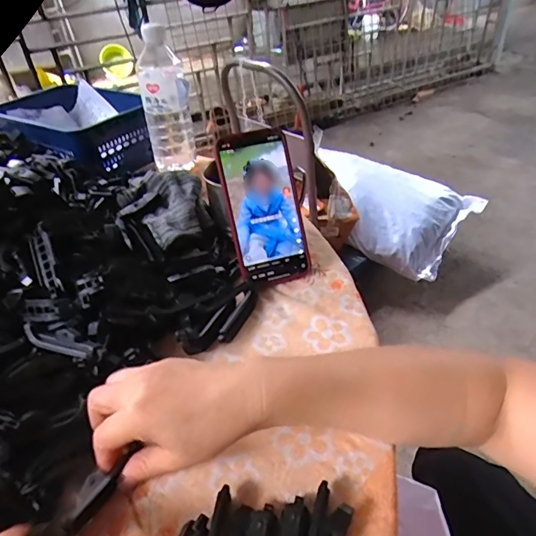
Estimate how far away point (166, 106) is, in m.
0.635
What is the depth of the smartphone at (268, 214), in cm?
48.1
